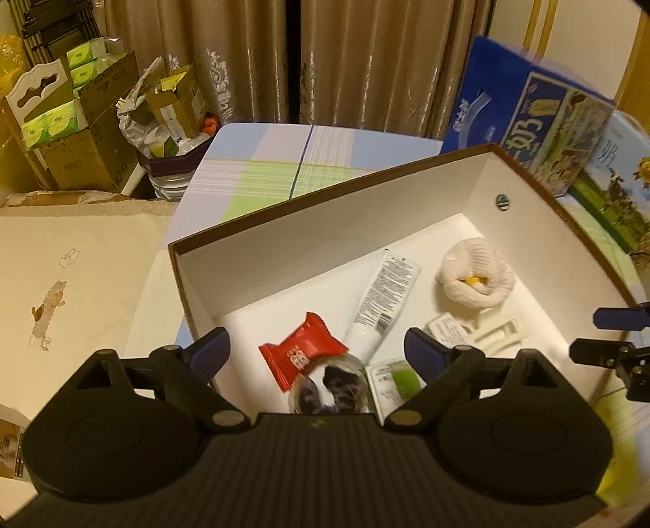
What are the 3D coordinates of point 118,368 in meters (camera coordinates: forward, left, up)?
(0.072, 0.060, -0.033)

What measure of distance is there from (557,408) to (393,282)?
0.251 m

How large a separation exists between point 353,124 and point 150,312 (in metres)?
1.349

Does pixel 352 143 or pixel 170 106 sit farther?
pixel 170 106

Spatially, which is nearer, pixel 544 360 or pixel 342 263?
pixel 544 360

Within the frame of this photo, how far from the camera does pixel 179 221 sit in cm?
34.8

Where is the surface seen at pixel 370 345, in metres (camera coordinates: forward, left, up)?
(0.243, -0.043, -0.073)

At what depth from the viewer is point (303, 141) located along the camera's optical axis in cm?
45.3

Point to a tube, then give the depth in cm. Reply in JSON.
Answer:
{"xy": [382, 301], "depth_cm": 28.2}

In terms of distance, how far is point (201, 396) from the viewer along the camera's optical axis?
0.221 ft

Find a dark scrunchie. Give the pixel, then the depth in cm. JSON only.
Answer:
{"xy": [333, 386], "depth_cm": 21.5}

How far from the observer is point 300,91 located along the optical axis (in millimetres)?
1248

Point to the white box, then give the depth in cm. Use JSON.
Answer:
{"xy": [284, 252], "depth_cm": 24.9}

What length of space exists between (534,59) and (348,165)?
29.8 cm

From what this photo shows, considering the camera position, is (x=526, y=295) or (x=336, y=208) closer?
(x=336, y=208)

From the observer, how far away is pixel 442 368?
100 mm

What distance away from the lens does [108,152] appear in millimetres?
748

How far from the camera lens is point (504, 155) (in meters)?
0.276

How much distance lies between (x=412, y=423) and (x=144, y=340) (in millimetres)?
281

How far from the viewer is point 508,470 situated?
0.038 m
